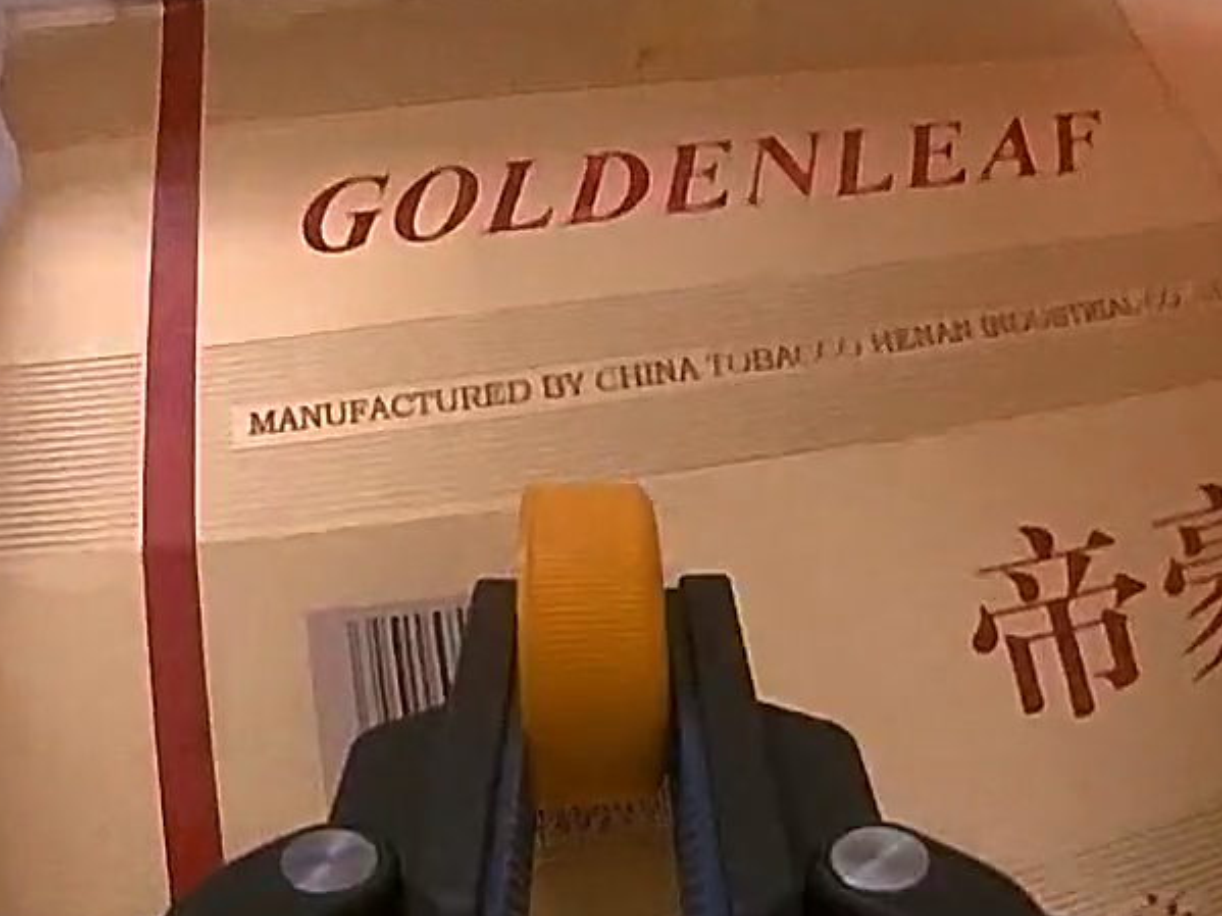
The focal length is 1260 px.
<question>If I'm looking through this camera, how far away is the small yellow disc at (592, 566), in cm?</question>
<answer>I'd estimate 9.9 cm.</answer>
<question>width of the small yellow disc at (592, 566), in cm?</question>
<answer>Best guess: 1.1 cm.</answer>
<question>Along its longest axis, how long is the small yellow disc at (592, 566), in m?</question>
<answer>Estimated 0.027 m.</answer>
